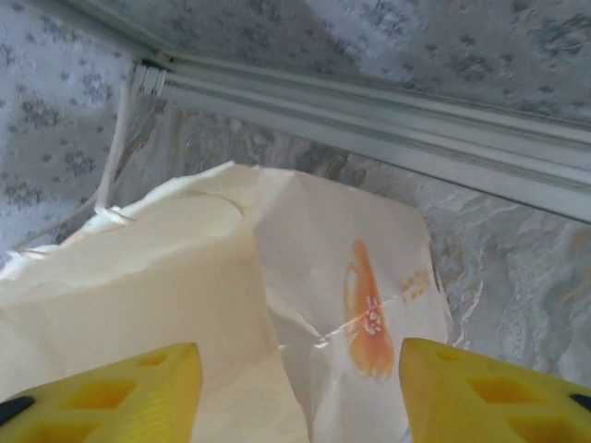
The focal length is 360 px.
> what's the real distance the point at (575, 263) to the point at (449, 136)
152 mm
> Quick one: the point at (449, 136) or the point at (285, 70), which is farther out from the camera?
the point at (285, 70)
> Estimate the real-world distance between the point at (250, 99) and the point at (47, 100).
283 mm
